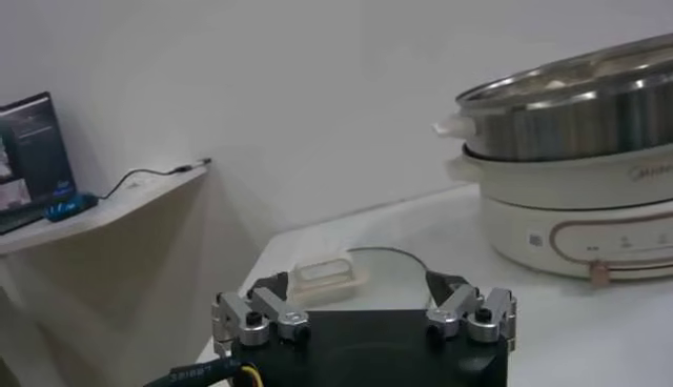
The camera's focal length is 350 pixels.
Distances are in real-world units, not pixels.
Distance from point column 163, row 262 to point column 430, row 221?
68.7cm

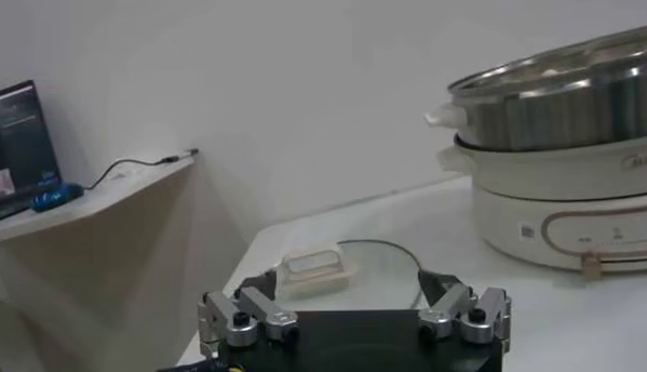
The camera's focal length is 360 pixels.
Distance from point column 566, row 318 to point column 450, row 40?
56.6cm

